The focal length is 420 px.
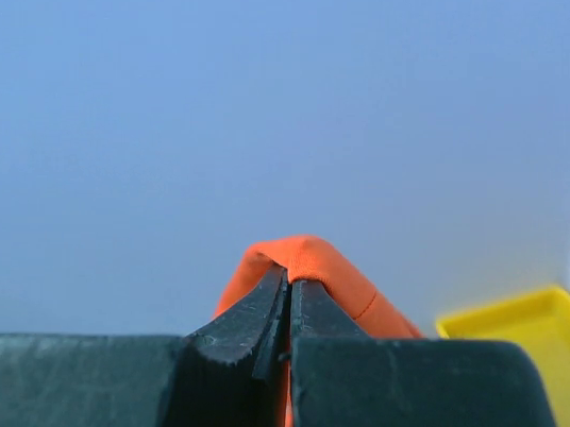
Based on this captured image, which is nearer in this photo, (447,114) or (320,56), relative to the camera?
(320,56)

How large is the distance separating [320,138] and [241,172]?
113 mm

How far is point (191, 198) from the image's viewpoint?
0.57 meters

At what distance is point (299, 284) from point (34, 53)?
47.8 cm

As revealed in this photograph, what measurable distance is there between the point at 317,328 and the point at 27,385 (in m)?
0.06

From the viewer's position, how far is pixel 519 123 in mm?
564

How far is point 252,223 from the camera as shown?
602 millimetres

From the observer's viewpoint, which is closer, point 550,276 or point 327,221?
point 327,221

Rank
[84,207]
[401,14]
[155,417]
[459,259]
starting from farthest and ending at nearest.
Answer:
[459,259] → [84,207] → [401,14] → [155,417]

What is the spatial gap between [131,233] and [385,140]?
1.214ft

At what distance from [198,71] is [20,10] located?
0.18 meters

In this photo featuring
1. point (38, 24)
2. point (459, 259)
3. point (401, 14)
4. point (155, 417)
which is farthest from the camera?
point (459, 259)

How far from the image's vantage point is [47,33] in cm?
44.8

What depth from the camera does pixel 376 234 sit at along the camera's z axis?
638 millimetres

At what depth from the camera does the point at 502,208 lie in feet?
2.10

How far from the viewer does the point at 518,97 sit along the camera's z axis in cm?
54.3

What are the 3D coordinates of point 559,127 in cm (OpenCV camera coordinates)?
(39.4, -12.3, 57.2)

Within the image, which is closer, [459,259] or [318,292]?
[318,292]

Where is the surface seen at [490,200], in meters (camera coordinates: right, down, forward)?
(0.319, -0.021, 0.628)

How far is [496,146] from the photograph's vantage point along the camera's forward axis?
0.58 metres

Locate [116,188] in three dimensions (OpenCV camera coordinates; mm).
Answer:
(-217, -32, 550)

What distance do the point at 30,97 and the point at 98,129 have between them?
75 millimetres

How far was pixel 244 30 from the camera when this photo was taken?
0.47 metres
